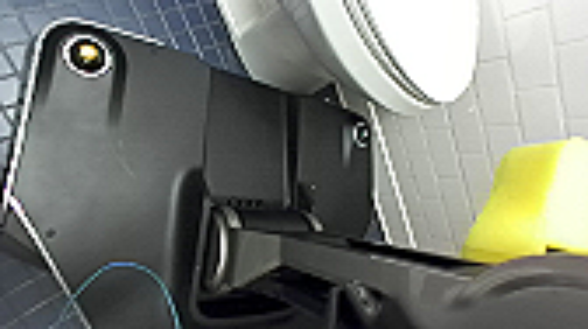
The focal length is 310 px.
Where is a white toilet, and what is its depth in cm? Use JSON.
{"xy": [393, 47], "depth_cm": 49.5}
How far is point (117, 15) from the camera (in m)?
0.703
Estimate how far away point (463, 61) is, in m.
0.609
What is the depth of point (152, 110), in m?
0.457
